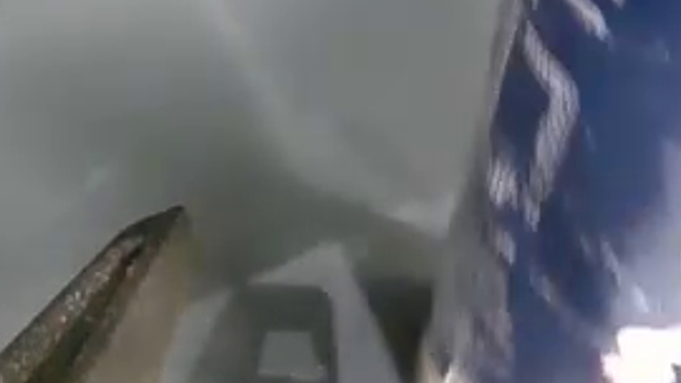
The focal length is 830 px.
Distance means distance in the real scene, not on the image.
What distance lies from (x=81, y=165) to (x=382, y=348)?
0.106 metres

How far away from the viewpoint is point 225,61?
0.291 metres

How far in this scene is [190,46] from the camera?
29.3 centimetres

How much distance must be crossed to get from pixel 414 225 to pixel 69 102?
0.373 ft

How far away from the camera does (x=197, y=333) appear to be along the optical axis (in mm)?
240

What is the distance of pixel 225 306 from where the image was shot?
24.5 centimetres

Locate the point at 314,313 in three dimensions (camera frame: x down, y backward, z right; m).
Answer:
(0.036, -0.246, -0.007)

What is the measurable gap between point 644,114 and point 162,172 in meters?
0.188

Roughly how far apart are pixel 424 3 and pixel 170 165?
0.371 ft

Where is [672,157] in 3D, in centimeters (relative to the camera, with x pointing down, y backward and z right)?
(-0.4, -10.1, 4.1)

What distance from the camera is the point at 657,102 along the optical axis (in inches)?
3.85

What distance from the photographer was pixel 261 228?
0.849ft

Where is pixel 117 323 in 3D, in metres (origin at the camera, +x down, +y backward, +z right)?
(0.016, -0.101, -0.026)

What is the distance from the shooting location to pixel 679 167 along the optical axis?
0.332ft

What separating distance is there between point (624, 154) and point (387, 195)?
0.533 ft

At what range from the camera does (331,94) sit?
0.288m

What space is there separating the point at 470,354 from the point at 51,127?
16.5 centimetres

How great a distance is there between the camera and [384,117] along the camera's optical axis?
284mm
